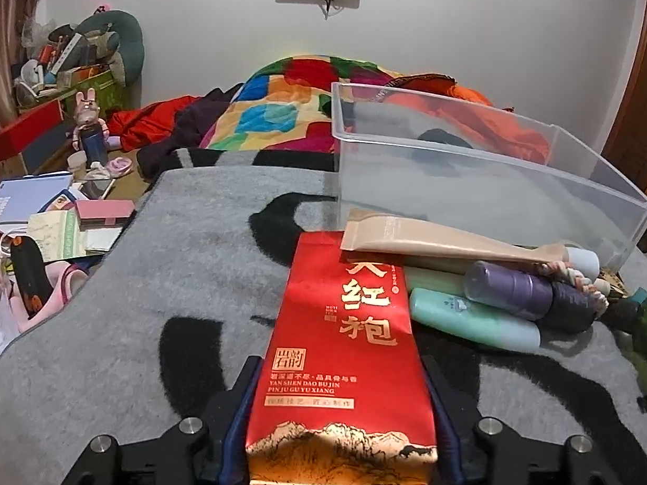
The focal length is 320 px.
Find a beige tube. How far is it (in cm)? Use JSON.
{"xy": [372, 232], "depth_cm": 15.6}
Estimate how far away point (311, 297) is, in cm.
13.4
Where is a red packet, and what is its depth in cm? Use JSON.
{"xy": [340, 422], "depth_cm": 8.3}
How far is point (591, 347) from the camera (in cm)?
14.9
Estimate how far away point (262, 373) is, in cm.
9.9
